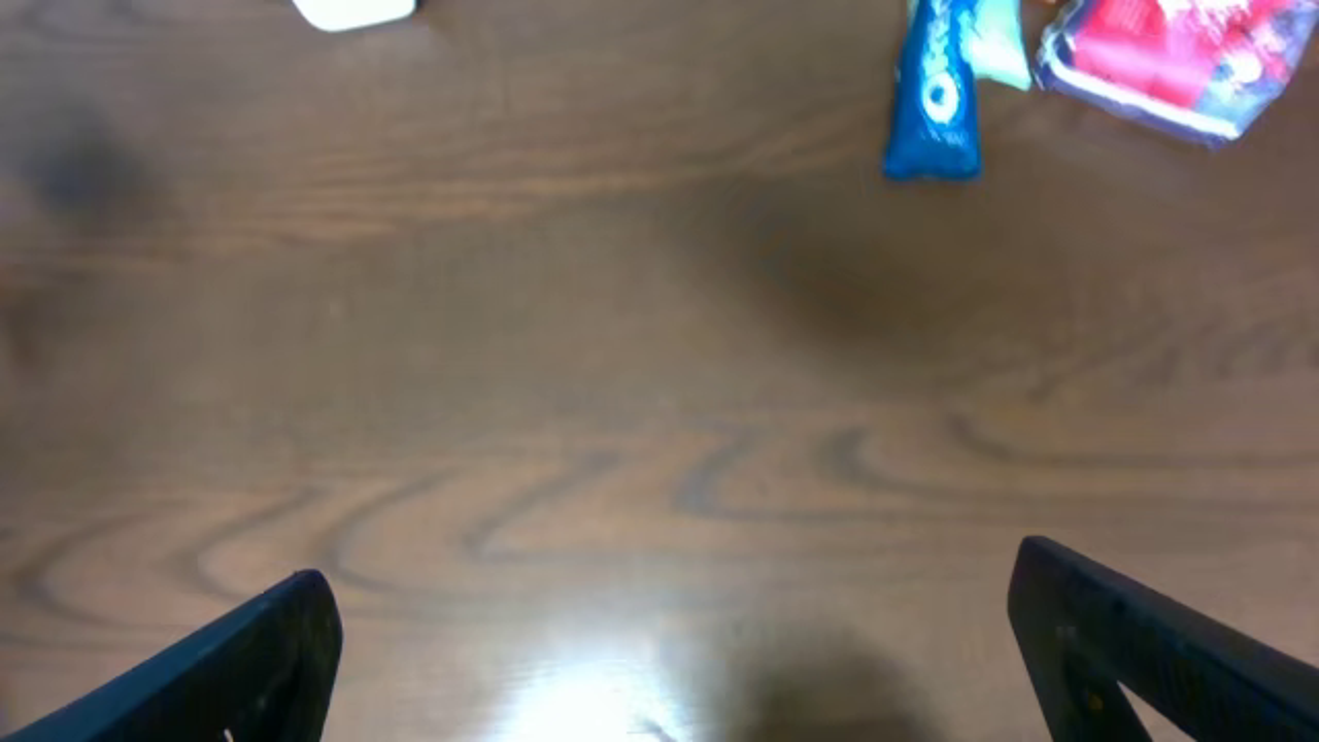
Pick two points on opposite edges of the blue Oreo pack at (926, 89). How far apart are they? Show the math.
Physical span ≈ 4.6 cm
Opposite edges: (897, 89), (973, 89)
Apparent span = 973 - 897 = 76 px
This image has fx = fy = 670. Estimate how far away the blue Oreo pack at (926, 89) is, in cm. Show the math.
Depth = focal length * physical span / apparent span = 670 * 4.6 / 76 = 40.6 cm
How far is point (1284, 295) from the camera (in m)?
0.405
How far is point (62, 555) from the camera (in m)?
0.441
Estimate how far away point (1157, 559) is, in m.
0.375
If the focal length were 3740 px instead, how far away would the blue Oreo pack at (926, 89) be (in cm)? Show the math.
Depth = focal length * physical span / apparent span = 3740 * 4.6 / 76 = 226.4 cm
